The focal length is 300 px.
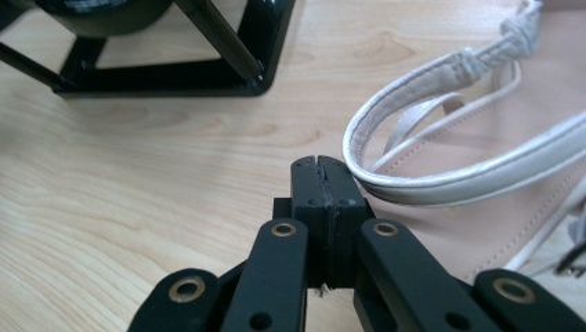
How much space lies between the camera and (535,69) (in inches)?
5.74

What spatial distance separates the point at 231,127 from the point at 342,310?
14.3 centimetres

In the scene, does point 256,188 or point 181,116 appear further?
point 181,116

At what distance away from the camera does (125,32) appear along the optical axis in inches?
6.10

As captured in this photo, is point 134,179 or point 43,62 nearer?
point 134,179

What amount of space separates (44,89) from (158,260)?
0.296 metres

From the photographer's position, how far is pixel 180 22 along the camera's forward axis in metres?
0.294

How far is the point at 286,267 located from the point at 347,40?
0.189 metres

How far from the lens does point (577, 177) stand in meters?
0.110

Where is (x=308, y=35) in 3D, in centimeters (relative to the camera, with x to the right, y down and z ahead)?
(1.3, -9.8, 22.5)

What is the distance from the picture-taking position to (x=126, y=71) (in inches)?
11.24

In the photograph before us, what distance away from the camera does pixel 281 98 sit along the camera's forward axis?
8.47 inches

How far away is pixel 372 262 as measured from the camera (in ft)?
0.215

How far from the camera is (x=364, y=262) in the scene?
0.233ft

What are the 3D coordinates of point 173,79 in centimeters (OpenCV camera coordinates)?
(-10.1, -7.3, 25.4)

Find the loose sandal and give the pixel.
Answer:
[484, 159]

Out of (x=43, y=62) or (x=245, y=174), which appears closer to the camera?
(x=245, y=174)

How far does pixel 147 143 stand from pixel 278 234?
222 mm
